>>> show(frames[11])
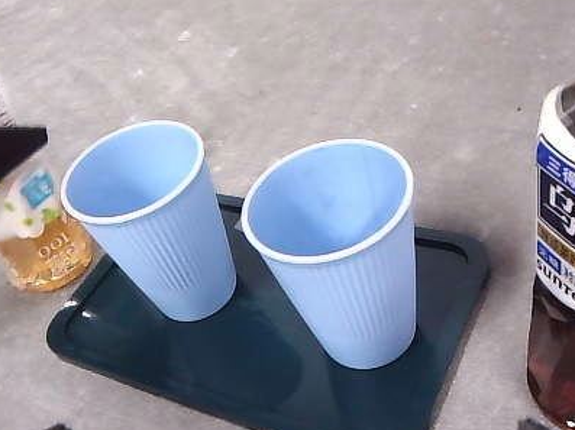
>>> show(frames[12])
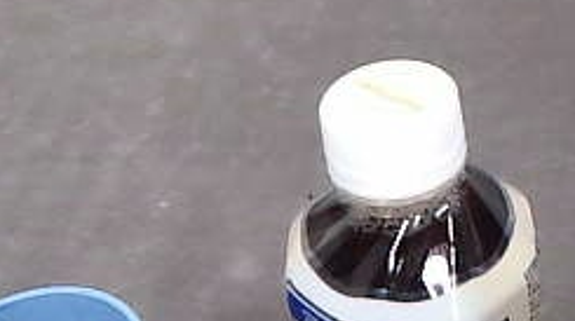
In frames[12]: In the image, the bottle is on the right.
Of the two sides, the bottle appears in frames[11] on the left.
